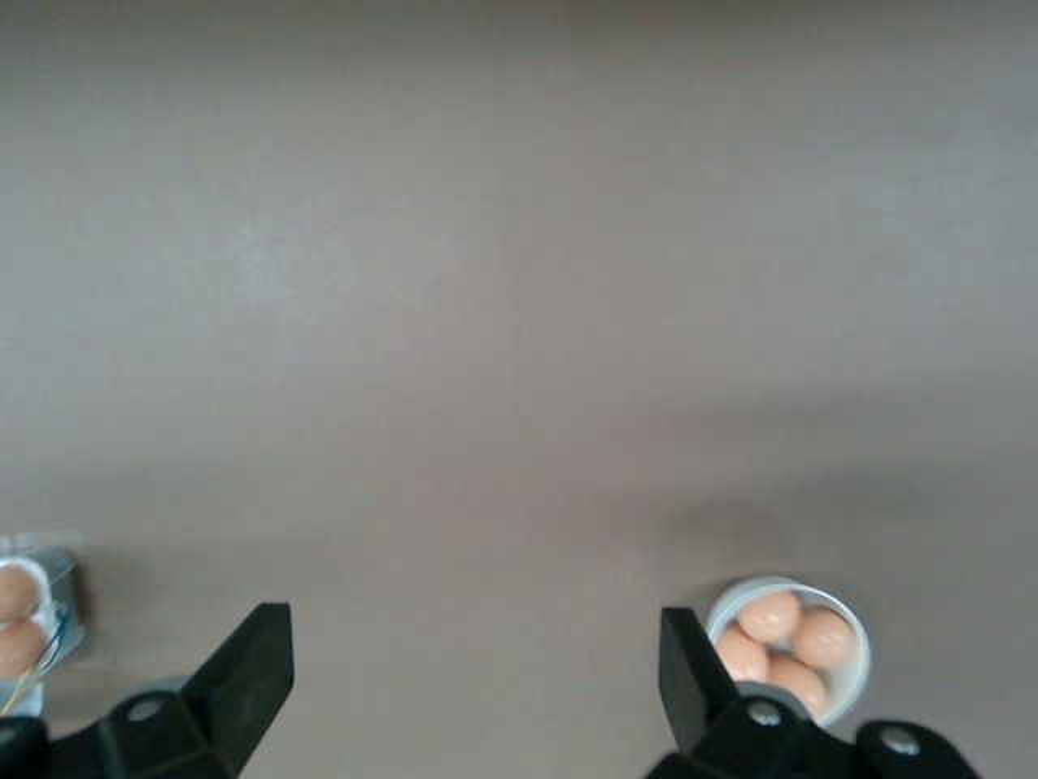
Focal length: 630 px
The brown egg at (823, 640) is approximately 4cm in width.
